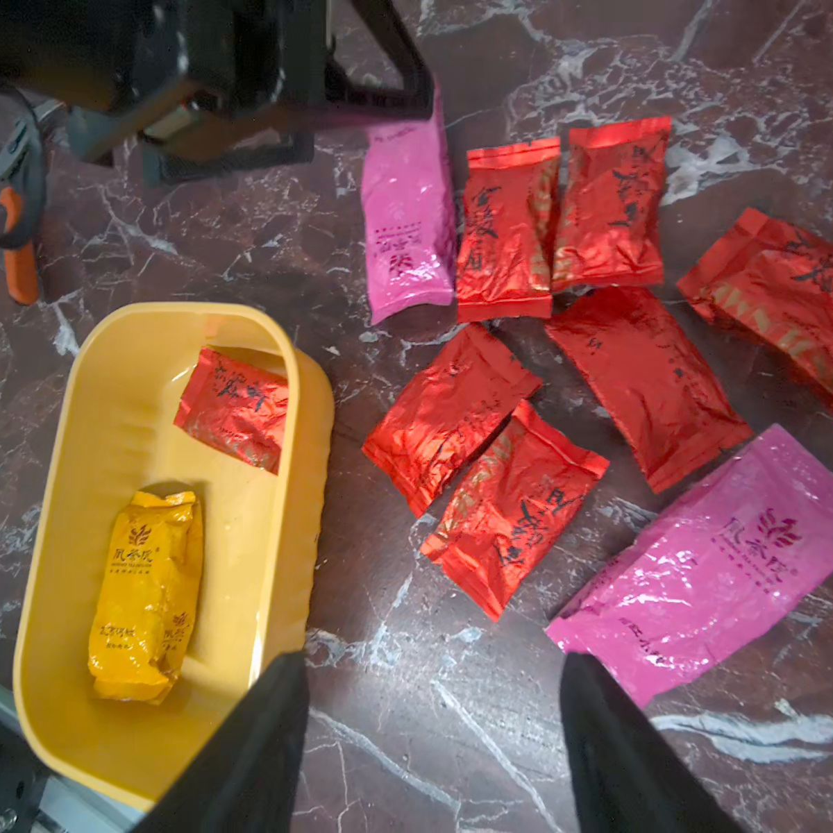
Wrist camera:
[INFO] jaw tip to the yellow tea bag seen at (153, 565) distance: 10.4 inches
[INFO] the red tea bag seen at (523, 490) side relative to gripper (left/right): right
